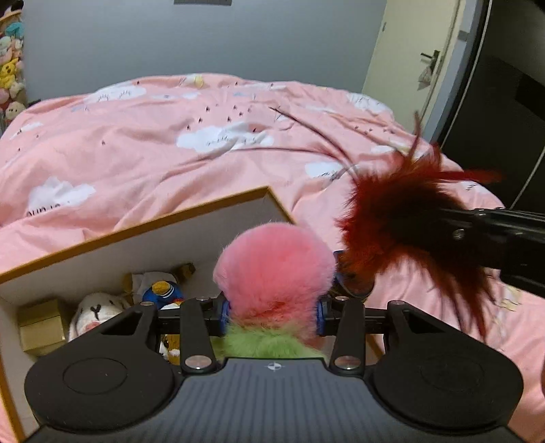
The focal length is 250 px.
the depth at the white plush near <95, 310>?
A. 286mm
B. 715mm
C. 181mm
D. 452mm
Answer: C.
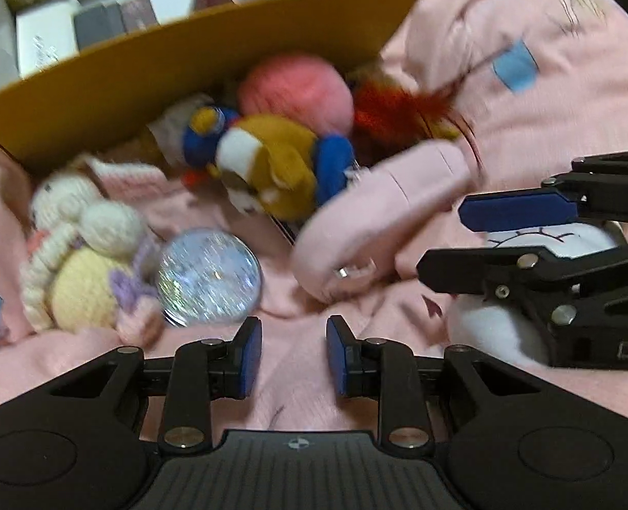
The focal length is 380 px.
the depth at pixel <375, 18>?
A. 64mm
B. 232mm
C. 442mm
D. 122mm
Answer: B.
